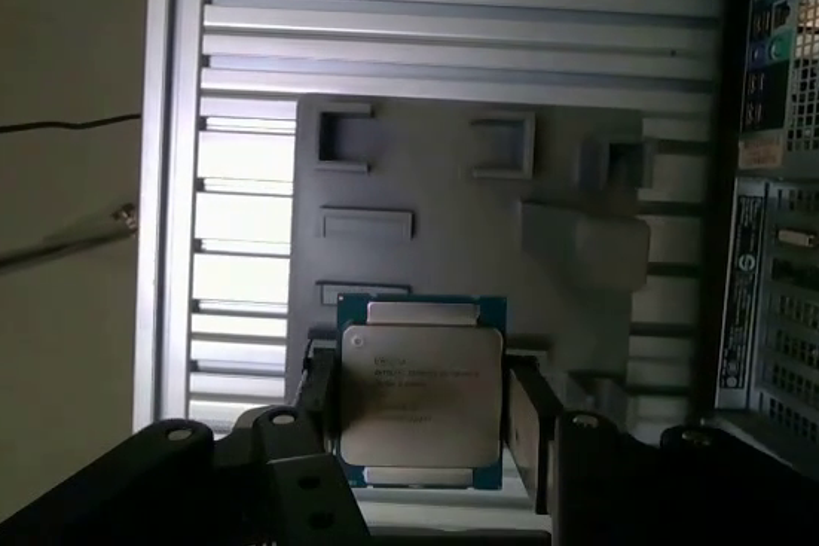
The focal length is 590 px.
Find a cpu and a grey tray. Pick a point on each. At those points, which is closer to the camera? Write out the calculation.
Cpu: pixel (421, 392), depth ≈ 15.5 cm
Grey tray: pixel (565, 174), depth ≈ 36.9 cm
Comparison: 15.5 < 36.9
Answer: cpu
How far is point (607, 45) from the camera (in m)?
0.371
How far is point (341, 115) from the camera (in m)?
0.356
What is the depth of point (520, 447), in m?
0.139
